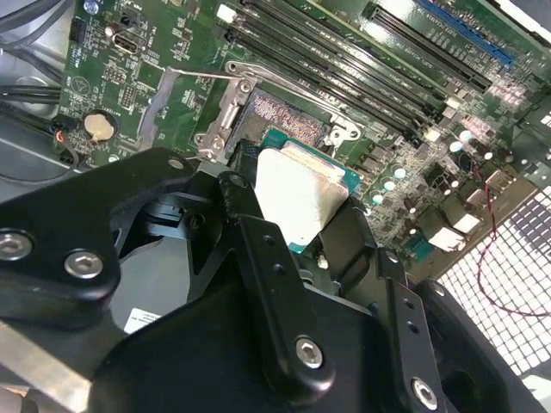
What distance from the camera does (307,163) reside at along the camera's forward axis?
0.456 ft

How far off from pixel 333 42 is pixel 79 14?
152 mm

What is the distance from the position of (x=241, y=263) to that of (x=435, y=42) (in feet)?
0.649

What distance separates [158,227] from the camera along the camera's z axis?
0.330 feet

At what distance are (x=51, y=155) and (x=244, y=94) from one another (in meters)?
0.154

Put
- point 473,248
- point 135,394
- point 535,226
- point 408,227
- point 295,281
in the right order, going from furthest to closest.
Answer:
point 408,227, point 473,248, point 535,226, point 295,281, point 135,394

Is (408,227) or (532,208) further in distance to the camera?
(408,227)

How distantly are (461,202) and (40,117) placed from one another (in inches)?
12.75

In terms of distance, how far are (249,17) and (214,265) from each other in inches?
6.38

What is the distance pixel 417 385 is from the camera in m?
0.068

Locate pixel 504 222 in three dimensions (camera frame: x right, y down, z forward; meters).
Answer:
(0.161, 0.012, 0.236)

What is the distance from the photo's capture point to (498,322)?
21.3cm

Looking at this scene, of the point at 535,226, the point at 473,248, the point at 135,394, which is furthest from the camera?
the point at 473,248

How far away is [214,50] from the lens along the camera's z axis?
0.692ft

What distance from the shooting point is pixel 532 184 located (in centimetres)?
22.6

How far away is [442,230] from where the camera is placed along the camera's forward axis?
253mm

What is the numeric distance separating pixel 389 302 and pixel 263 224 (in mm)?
40

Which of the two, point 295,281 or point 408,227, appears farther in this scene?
point 408,227

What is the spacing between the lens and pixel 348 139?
24.1cm

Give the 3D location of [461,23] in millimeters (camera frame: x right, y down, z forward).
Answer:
(105, -101, 189)

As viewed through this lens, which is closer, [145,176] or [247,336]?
[247,336]

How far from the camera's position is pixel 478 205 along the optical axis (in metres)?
0.254

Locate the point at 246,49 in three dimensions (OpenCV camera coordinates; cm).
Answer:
(-1.7, -9.6, 21.0)
